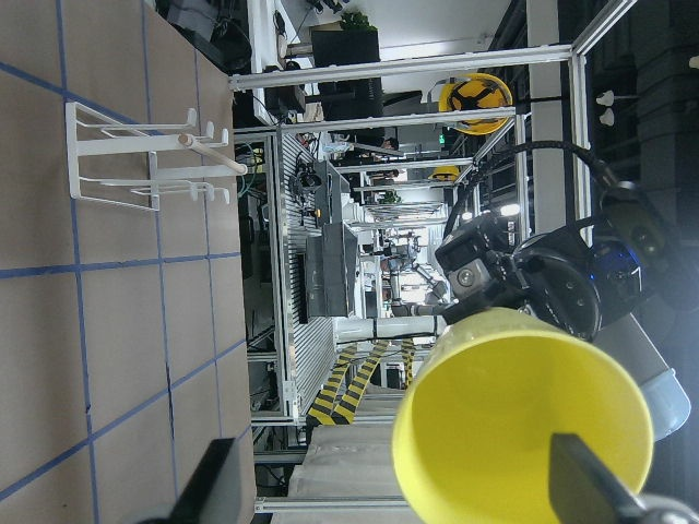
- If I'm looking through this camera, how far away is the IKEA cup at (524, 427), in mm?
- 212 mm
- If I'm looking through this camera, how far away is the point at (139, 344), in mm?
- 849 mm
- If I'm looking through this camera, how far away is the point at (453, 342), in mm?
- 186 mm
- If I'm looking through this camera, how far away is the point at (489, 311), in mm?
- 245 mm
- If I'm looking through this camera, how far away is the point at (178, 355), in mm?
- 995 mm
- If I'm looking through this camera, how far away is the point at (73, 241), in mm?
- 692 mm
